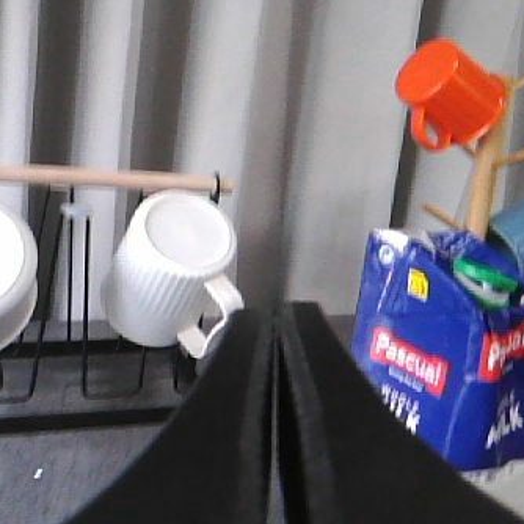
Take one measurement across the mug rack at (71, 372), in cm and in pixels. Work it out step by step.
True size ≈ 18.2 cm
Edges: (55, 429), (58, 167)
Apparent size = √((58 - 55)² + (429 - 167)²) = 262 px
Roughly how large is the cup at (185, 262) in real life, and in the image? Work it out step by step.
True size ≈ 11.5 cm
Edges: (149, 345), (213, 203)
Apparent size = √((213 - 149)² + (345 - 203)²) = 156 px
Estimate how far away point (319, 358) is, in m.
0.10
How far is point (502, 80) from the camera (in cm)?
67.5
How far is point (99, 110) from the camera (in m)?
0.70
